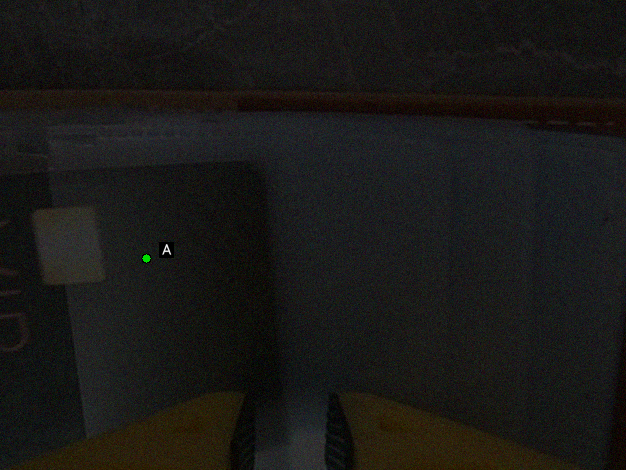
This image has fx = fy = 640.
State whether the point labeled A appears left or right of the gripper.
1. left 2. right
1
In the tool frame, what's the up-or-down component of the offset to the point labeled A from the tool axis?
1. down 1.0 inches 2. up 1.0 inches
2
